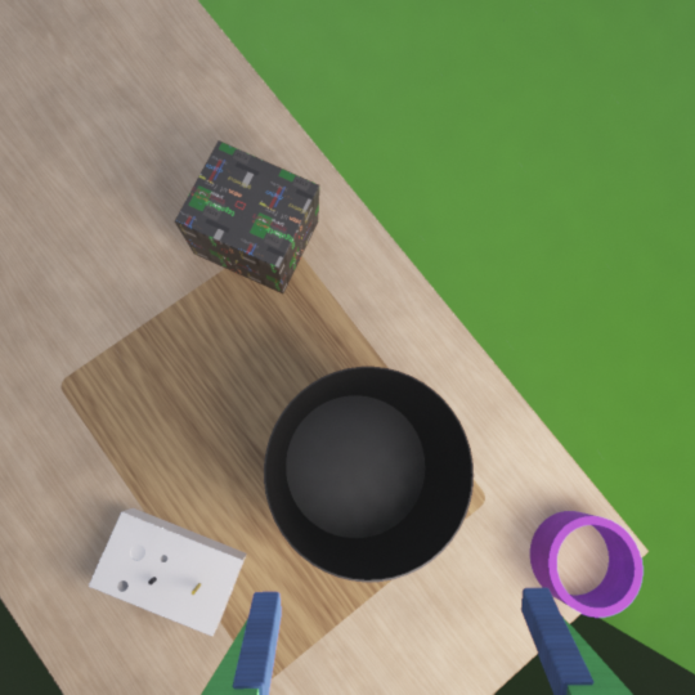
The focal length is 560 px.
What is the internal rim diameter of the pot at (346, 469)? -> 0.165 meters
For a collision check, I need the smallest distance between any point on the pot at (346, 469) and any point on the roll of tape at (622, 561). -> 0.119 meters
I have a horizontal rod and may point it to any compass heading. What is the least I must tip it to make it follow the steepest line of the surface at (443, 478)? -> 85 deg
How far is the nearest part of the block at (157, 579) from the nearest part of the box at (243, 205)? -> 0.264 meters
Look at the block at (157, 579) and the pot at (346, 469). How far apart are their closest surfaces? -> 0.063 meters
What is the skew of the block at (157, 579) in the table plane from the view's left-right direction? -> 21 deg
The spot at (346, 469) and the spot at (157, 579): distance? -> 0.207 meters
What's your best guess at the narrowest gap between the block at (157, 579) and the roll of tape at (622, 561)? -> 0.291 meters
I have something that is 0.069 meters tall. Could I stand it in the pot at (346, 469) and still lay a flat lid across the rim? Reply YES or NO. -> YES
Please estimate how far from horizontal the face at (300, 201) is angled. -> 0 deg
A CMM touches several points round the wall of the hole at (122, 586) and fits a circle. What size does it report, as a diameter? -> 0.010 meters
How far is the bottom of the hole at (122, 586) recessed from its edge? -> 0.014 meters
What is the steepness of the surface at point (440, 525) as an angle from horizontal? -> 87 deg
